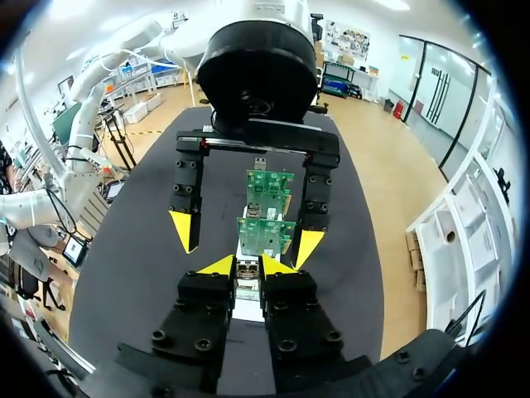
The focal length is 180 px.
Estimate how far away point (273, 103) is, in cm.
9.1
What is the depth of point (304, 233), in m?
0.127
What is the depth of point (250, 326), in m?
0.224
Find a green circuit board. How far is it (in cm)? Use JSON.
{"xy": [267, 191], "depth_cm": 26.2}
